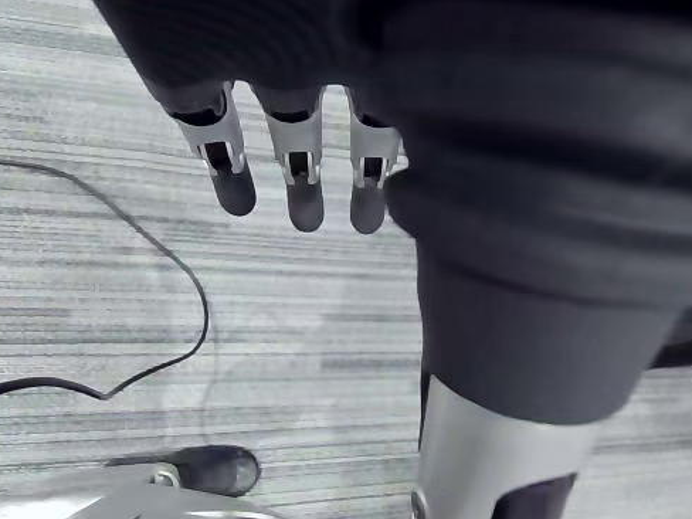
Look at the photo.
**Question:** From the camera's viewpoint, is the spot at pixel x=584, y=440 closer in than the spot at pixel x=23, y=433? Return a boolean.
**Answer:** True

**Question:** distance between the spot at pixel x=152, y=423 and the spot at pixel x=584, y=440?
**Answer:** About 62.7 cm.

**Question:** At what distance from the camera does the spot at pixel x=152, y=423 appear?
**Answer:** About 59.4 cm.

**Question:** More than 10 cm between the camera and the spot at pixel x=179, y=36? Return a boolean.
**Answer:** False

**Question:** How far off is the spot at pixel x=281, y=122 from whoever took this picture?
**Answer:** About 13.7 cm.

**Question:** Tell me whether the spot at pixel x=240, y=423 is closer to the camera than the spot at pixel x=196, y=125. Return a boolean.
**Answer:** False

